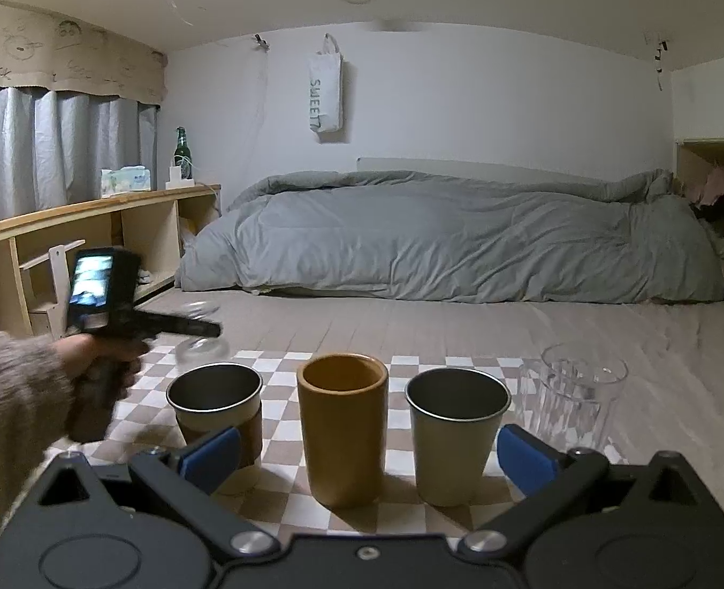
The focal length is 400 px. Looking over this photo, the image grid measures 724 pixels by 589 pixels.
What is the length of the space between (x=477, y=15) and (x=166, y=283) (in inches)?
57.69

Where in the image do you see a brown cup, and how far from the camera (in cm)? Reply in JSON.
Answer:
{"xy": [342, 428], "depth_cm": 28.4}

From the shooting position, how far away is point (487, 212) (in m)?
1.268

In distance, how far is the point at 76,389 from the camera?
28.8 cm

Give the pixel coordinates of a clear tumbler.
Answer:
[574, 397]

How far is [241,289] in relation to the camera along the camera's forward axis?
3.949 ft

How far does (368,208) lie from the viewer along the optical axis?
50.02 inches

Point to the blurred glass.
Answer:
(199, 347)

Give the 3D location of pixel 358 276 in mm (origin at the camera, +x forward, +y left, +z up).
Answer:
(1154, 9, 52)

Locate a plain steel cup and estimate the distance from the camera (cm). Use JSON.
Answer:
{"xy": [454, 434], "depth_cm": 27.5}

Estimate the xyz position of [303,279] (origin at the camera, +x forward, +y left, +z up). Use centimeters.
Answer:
(115.1, 17.1, 4.4)

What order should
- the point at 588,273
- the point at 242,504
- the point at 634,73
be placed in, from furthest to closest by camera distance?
the point at 634,73, the point at 588,273, the point at 242,504

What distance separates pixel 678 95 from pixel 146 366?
2102 millimetres

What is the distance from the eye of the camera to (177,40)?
1286mm

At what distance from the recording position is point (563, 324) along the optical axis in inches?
36.64

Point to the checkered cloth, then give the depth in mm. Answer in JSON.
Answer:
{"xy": [278, 363], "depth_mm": 582}

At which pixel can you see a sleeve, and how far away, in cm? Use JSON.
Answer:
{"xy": [250, 439], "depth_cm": 30.6}

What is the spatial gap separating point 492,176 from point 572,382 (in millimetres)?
1299

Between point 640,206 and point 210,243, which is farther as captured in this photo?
point 640,206

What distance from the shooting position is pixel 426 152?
4.745 ft

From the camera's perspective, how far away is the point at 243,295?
1158mm

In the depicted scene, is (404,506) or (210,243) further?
(210,243)

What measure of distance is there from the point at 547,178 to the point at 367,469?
1431 millimetres
